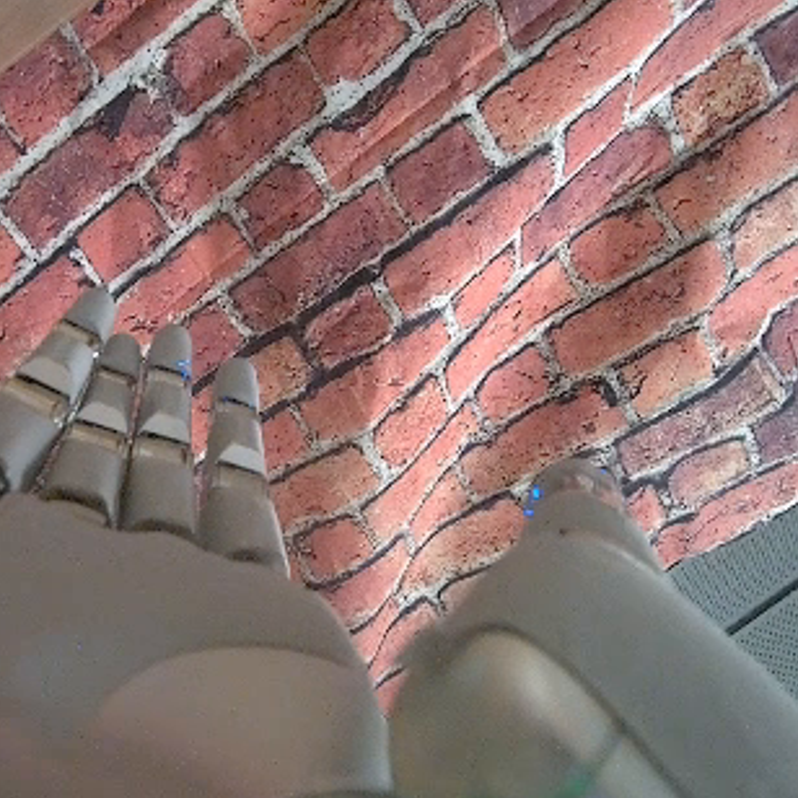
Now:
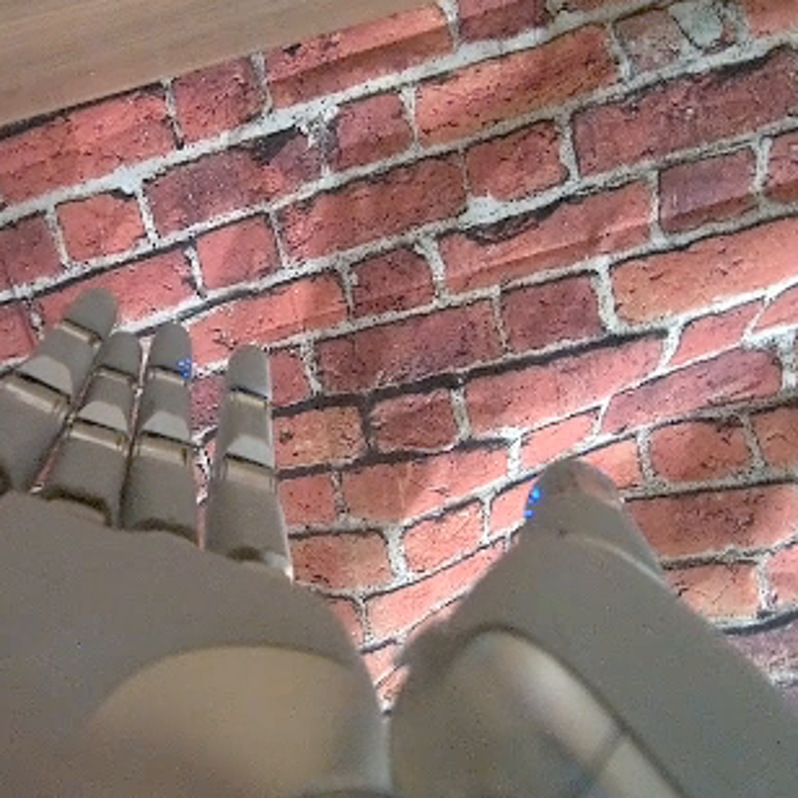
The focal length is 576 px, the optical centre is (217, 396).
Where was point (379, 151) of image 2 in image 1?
[222, 77]
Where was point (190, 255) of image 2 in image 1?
[76, 256]
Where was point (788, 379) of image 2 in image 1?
[677, 143]
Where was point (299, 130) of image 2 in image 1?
[136, 88]
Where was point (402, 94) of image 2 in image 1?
[224, 10]
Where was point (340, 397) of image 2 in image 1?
[272, 333]
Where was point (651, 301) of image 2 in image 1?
[527, 122]
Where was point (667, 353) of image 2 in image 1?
[558, 165]
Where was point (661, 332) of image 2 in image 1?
[546, 148]
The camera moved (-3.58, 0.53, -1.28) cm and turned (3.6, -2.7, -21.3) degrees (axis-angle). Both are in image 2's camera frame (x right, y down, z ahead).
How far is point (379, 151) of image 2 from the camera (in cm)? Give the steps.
In image 1: (222, 77)
Lens distortion: small, but non-square pixels can throw off triangulation
Depth by eye ~ 58.3 cm
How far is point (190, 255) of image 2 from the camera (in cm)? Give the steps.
In image 1: (76, 256)
Lens distortion: small, but non-square pixels can throw off triangulation
Depth by eye ~ 60.9 cm
